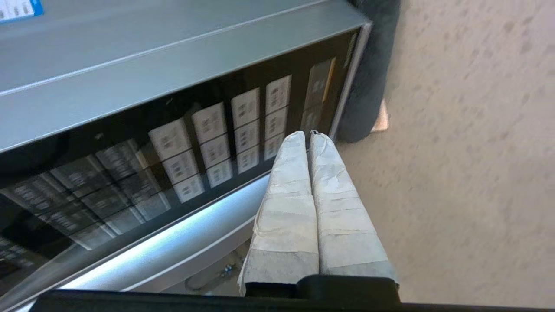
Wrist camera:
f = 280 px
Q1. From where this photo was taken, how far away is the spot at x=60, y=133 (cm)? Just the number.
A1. 10.1

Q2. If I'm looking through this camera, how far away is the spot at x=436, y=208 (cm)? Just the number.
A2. 22.1

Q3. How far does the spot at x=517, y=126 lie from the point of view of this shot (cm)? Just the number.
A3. 14.7

